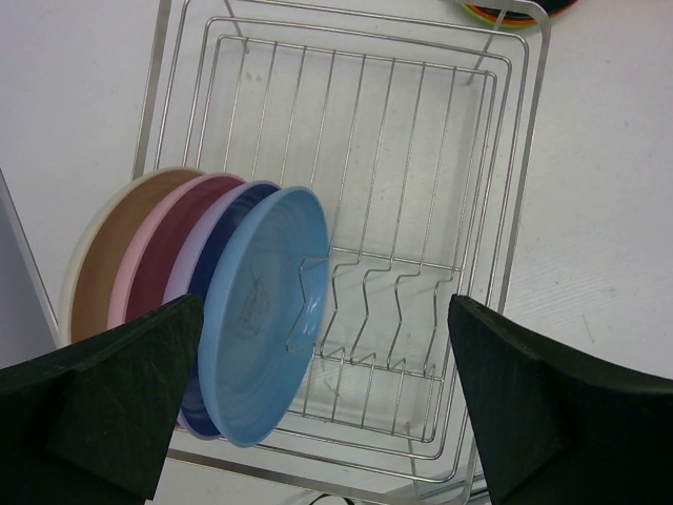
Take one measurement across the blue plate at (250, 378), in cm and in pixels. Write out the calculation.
Real span ≈ 17.3 cm
Edges: (235, 444), (289, 188)
Span in pixels = √((289 - 235)² + (444 - 188)²) = 262 px
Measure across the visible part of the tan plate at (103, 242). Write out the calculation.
Real span ≈ 12.2 cm
Edges: (60, 336), (163, 170)
Span in pixels = √((163 - 60)² + (336 - 170)²) = 195 px
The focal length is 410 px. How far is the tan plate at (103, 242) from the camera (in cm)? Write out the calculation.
Distance = focal length × real span / span in pixels = 410 × 12.2 / 195 = 25.7 cm
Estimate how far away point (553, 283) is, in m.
0.41
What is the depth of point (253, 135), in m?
0.42
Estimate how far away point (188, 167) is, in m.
0.30
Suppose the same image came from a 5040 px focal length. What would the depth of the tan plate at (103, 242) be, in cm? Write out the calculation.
Distance = focal length × real span / span in pixels = 5040 × 12.2 / 195 = 315.3 cm
